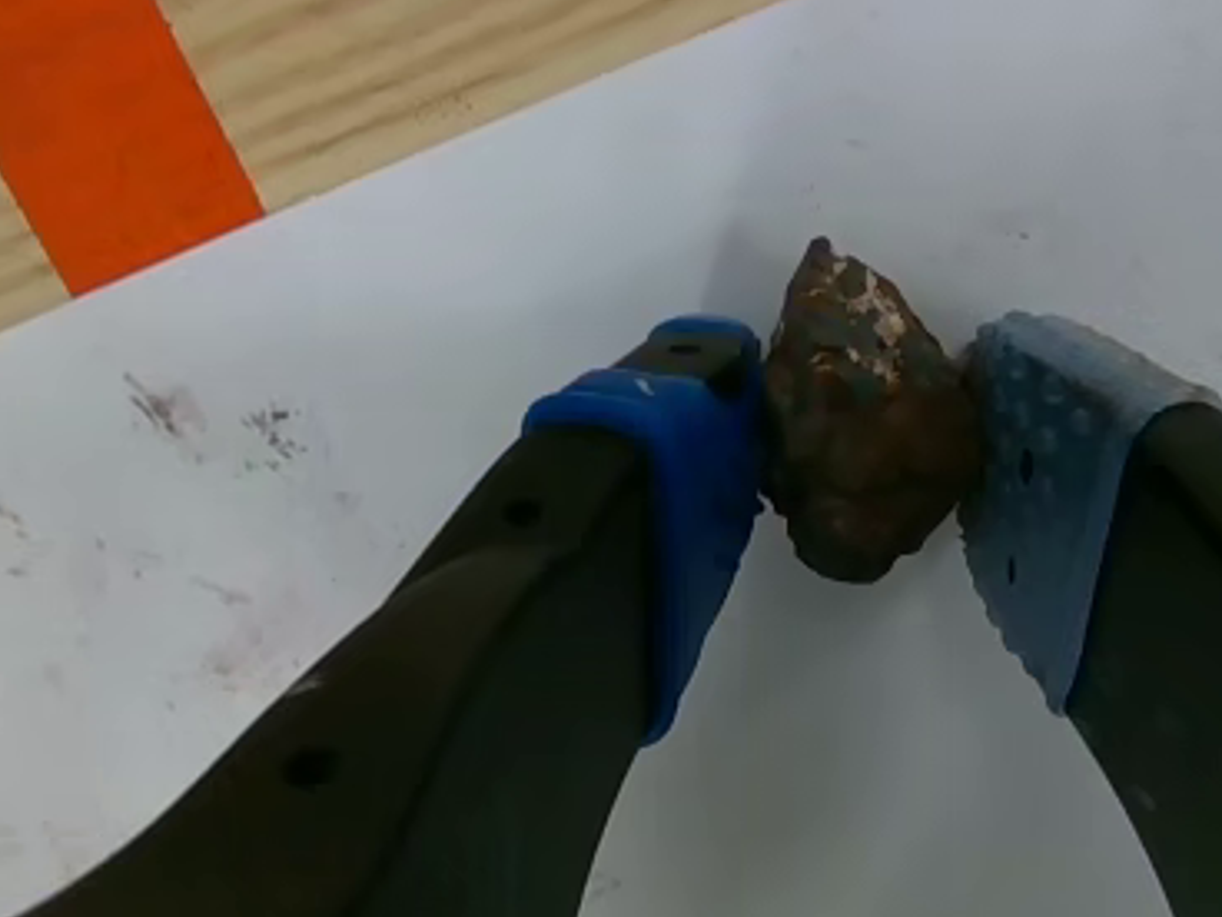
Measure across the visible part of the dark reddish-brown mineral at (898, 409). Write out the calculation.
Actual span ≈ 1.9 cm
Edges: (773, 413), (975, 408)
Apparent span = √((975 - 773)² + (413 - 408)²) = 202 px
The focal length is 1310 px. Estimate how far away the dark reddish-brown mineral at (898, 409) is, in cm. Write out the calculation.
Distance = focal length × actual span / apparent span = 1310 × 1.9 / 202 = 12.3 cm
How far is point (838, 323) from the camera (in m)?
0.12
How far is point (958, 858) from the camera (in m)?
0.14
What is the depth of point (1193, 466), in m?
0.10
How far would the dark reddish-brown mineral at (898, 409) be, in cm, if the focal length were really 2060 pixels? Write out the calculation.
Distance = focal length × actual span / apparent span = 2060 × 1.9 / 202 = 19.4 cm
